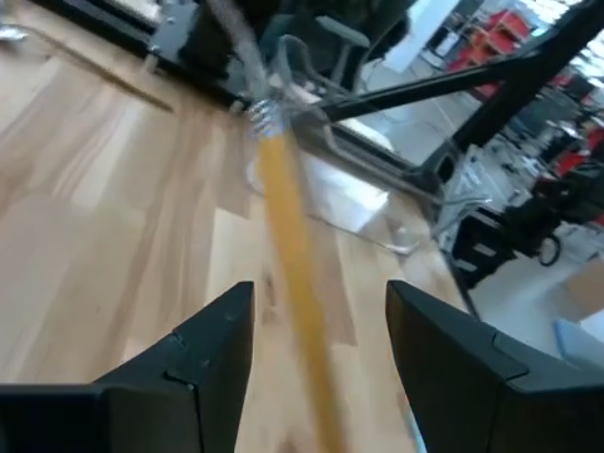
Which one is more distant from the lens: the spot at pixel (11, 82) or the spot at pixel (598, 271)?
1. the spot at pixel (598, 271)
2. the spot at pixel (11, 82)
1
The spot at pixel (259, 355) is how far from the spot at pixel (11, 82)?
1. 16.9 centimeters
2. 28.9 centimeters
2
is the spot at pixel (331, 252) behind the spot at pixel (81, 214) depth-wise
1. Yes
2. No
1
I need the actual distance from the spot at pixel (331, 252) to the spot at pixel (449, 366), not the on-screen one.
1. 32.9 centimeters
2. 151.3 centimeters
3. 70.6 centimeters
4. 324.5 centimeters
1
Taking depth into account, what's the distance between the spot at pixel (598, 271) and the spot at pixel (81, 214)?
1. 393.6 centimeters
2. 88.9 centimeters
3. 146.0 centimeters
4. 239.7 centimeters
1
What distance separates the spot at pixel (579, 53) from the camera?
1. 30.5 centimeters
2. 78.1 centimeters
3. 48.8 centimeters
3
